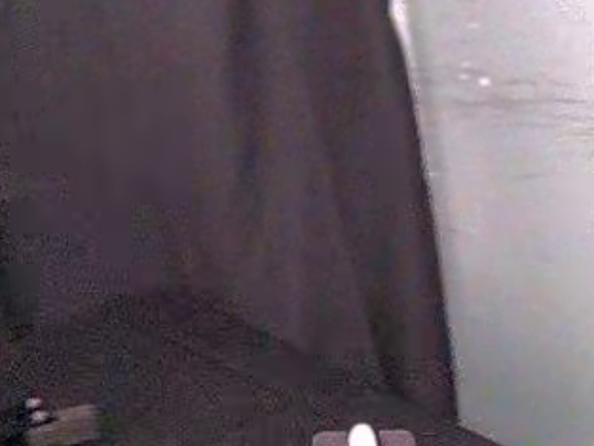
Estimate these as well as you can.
**Range to the surface at column 562, row 111?**
around 73.1 cm

**Seen from the camera, which is farther off, the surface at column 482, row 238 or the surface at column 61, row 4?**
the surface at column 482, row 238

**Estimate the real-world distance between the surface at column 562, row 111 and the surface at column 61, row 4.**
around 51.6 cm

**At what distance from the camera does the surface at column 410, row 325 appear?**
around 92.5 cm

**Tell me the distance from the camera to the surface at column 473, row 306.**
around 92.2 cm

